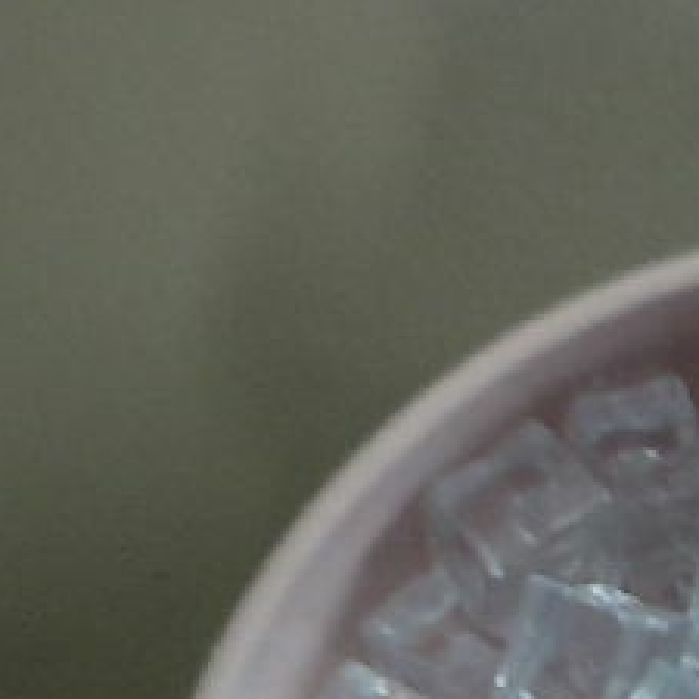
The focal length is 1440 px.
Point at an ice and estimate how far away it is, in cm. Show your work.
Pixel: (507, 514)
Edges: (447, 577), (570, 454)
Apparent size = sqrt((570 - 447)^2 + (577 - 454)^2) = 174 px
Actual size: about 2.8 cm
Distance from the camera = focal length * actual size / apparent size = 1440 * 2.8 / 174 = 23.2 cm
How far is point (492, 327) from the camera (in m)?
0.282
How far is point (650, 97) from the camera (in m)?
0.279
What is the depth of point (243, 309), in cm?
28.2
